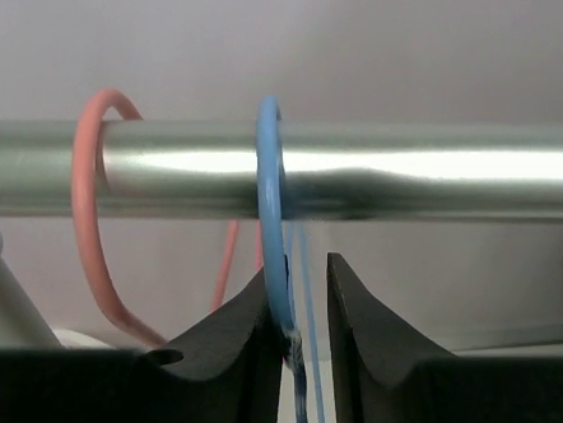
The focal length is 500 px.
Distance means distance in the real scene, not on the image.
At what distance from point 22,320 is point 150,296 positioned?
1.440ft

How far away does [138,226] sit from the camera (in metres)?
0.49

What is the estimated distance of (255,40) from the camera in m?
0.35

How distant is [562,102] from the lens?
15.35 inches

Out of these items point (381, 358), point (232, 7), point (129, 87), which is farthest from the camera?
point (129, 87)

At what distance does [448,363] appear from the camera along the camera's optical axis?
34 mm

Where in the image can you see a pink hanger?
[83, 209]

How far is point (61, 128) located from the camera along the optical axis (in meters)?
0.10

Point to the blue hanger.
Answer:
(269, 185)

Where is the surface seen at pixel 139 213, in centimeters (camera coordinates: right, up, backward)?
(-2.8, 0.0, -10.0)

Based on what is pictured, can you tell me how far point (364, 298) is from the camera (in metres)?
0.10

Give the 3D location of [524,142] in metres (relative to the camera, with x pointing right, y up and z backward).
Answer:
(0.044, 0.013, -0.087)

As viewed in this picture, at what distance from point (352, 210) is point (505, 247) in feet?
1.60

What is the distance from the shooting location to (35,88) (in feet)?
1.25

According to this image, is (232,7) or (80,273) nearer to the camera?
(232,7)

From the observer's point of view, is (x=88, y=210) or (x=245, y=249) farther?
(x=245, y=249)

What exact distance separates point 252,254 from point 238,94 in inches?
7.55

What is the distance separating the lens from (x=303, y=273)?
524mm

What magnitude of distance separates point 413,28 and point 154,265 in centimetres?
34.9
